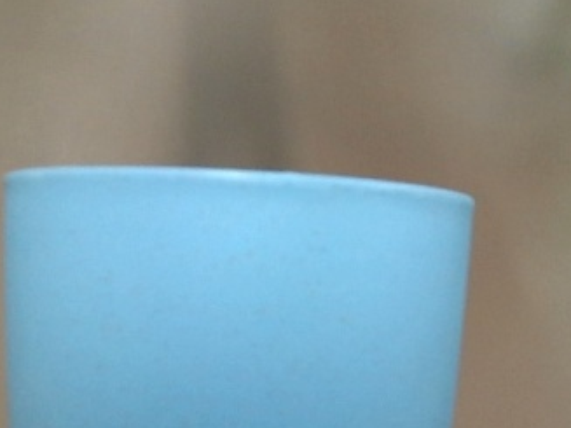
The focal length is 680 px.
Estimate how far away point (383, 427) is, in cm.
10.0
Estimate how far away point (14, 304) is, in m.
0.11
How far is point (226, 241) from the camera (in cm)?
8.8
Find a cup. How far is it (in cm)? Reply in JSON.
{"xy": [240, 399], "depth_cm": 9.1}
